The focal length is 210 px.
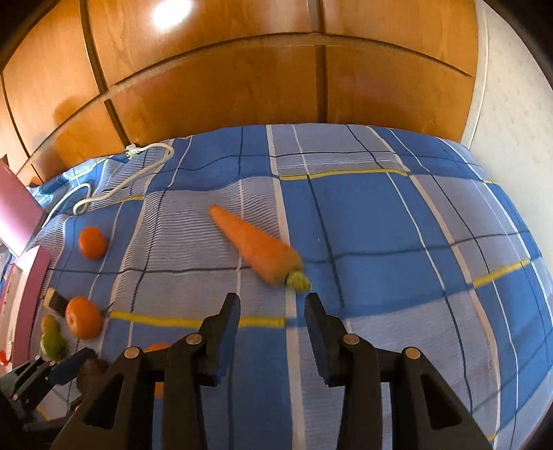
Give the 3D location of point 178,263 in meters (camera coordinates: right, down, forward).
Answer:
(-0.083, 0.020, 0.175)

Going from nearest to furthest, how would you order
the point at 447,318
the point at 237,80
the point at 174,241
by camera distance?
1. the point at 447,318
2. the point at 174,241
3. the point at 237,80

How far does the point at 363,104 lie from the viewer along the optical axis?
0.30 m

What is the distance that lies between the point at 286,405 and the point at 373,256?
127 mm

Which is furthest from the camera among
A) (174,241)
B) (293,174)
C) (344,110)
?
(344,110)

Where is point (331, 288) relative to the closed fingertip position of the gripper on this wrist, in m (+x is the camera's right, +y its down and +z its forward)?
(0.042, -0.003, 0.017)

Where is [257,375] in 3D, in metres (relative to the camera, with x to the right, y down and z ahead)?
(-0.009, 0.085, 0.115)

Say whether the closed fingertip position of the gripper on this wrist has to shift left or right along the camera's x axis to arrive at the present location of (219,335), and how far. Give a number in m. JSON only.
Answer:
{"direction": "left", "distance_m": 0.023}

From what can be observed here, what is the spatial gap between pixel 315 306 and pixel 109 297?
19.2 centimetres

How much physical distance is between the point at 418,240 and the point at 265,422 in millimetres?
189

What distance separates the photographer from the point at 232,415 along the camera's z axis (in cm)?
9.7

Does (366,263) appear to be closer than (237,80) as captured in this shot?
Yes

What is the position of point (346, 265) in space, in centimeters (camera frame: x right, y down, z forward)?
(5.8, 1.8, 15.6)

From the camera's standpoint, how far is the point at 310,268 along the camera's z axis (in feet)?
0.52

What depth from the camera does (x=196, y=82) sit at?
263 mm

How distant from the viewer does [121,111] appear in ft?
0.89

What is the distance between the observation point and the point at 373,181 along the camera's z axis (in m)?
0.21

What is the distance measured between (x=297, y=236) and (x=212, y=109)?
28.6 centimetres

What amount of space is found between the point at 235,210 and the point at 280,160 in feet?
0.31

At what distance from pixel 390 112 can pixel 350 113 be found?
0.284 feet

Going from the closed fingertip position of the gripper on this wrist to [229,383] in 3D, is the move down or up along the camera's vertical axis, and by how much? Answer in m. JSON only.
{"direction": "down", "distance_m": 0.054}

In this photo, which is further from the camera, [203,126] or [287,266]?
[203,126]

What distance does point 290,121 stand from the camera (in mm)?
335

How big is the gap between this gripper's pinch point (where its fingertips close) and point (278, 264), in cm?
2.4

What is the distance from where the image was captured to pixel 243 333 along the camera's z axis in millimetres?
135

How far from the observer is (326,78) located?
0.27 meters

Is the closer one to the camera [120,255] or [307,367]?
[307,367]
